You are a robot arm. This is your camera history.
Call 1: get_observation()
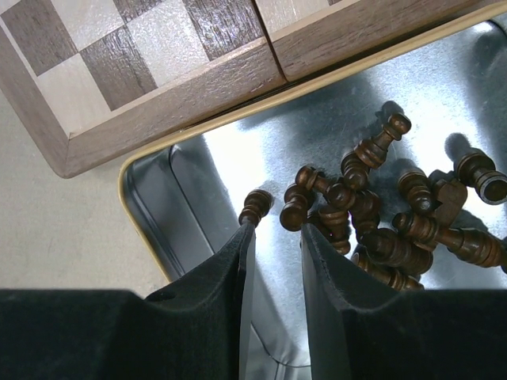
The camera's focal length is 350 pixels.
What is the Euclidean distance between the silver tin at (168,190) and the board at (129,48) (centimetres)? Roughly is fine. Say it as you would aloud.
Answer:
Eight centimetres
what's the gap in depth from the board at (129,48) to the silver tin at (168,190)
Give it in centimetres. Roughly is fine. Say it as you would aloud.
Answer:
Three centimetres
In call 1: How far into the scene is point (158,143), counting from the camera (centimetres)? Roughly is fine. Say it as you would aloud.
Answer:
Fifteen centimetres
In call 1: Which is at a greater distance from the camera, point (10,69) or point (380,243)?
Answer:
Point (10,69)
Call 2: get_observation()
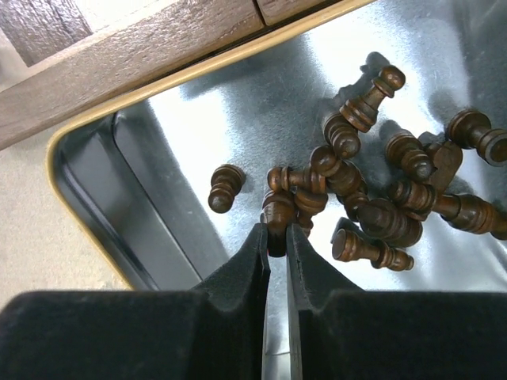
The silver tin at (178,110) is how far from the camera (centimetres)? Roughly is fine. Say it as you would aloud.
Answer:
Sixteen centimetres
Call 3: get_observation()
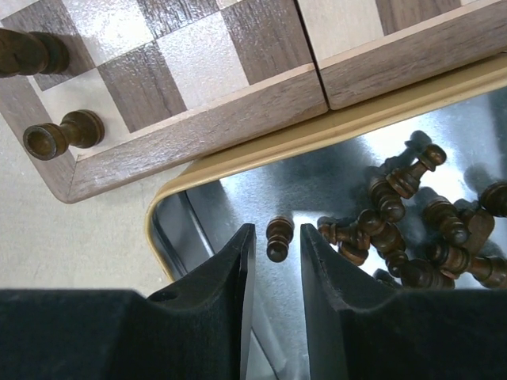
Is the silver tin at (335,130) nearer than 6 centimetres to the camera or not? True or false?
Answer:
False
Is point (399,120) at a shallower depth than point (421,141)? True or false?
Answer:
True
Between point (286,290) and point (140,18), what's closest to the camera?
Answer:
Point (140,18)
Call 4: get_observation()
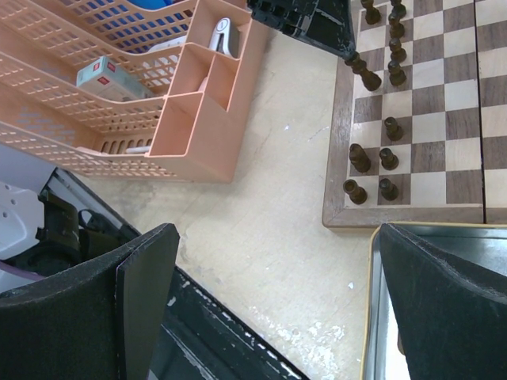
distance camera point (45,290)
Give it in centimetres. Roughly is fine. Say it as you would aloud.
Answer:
Eight centimetres
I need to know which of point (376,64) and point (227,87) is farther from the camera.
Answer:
Point (227,87)
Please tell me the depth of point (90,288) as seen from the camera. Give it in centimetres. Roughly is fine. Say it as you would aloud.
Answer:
Eight centimetres
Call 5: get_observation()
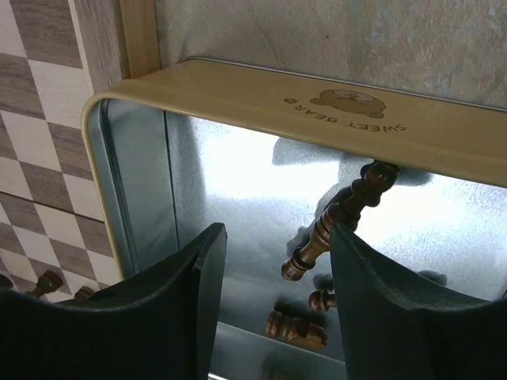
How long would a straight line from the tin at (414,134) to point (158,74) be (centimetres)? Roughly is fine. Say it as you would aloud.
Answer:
Nine centimetres
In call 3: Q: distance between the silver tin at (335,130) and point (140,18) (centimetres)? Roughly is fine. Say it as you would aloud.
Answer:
Nine centimetres
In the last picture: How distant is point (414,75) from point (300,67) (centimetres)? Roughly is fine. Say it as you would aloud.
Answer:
Five centimetres
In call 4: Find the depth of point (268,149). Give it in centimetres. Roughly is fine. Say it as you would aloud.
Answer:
Forty-four centimetres
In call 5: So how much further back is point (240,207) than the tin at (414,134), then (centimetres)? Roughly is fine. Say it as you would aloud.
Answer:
Nine centimetres
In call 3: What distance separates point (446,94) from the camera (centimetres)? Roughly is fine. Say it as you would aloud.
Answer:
Eleven centimetres
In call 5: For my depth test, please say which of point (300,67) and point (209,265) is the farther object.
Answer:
Point (300,67)
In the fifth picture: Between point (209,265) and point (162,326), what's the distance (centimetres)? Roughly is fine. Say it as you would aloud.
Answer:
Four centimetres
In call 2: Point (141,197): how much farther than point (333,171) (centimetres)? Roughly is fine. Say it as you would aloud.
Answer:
Three centimetres
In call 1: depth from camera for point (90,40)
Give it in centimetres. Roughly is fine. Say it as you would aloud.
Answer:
Seventeen centimetres
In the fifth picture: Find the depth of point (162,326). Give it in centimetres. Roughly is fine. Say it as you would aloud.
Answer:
Seven centimetres
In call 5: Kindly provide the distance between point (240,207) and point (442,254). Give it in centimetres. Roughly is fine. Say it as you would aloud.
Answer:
Eleven centimetres
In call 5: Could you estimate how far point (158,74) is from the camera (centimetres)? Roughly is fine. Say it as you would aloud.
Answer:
Thirteen centimetres
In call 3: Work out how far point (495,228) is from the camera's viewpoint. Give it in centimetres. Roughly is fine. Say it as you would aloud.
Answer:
Seventeen centimetres
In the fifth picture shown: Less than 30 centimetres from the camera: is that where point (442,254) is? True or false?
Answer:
True
